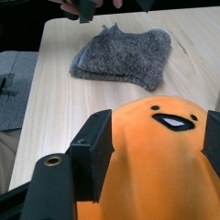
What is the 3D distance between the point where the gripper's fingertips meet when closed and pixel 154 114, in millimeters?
48

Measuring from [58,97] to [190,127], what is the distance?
20.5 centimetres

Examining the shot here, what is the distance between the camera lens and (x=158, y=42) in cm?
33.0

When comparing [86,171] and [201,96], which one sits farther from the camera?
[201,96]

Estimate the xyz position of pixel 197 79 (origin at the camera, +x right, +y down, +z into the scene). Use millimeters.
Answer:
(138, -49, 298)

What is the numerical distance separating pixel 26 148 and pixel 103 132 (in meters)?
0.184

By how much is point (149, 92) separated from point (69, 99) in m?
0.115

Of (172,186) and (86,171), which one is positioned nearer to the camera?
(86,171)

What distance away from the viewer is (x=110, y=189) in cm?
11.0

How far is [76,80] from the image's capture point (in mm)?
319

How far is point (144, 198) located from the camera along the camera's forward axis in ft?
0.340

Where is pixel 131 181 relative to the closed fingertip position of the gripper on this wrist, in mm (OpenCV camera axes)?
(-13, 34, 2)

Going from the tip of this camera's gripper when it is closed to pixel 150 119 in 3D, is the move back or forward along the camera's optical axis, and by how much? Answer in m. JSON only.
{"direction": "forward", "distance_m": 0.040}

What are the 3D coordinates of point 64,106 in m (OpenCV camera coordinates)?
(-0.060, -0.004, 0.282)

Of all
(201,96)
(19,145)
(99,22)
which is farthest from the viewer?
(99,22)

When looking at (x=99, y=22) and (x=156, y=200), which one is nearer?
(x=156, y=200)

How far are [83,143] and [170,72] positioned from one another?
273mm

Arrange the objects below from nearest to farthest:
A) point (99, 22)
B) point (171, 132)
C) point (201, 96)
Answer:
point (171, 132), point (201, 96), point (99, 22)

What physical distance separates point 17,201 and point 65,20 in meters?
0.469

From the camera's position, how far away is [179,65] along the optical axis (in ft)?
1.065

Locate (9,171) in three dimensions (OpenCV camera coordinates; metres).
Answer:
(-0.146, 0.090, 0.318)

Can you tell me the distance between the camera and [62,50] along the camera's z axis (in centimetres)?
38.2

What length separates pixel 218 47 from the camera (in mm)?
356

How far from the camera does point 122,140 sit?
0.136 meters

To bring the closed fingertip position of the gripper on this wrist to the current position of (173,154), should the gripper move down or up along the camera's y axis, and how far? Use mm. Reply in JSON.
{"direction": "down", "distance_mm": 20}

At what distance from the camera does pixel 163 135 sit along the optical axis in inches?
5.20

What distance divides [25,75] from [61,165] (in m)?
1.525
